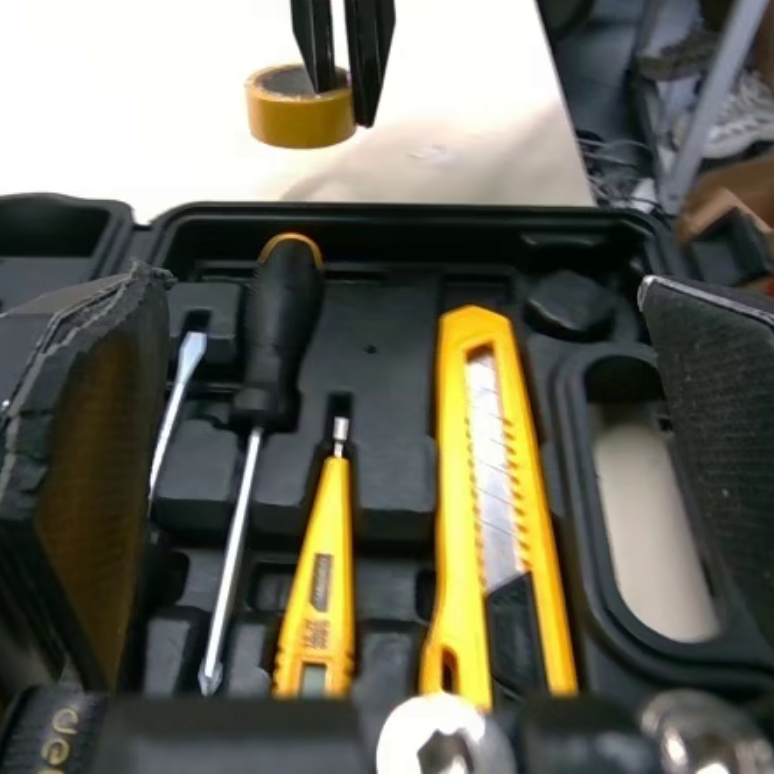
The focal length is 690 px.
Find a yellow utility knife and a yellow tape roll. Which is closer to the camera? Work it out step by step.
Yellow utility knife: at (499, 620), depth ≈ 16.1 cm
Yellow tape roll: at (289, 116), depth ≈ 24.3 cm
Depths: 16.1 < 24.3
Closer: yellow utility knife
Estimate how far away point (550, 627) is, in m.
0.159
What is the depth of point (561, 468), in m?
0.185
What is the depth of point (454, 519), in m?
0.179
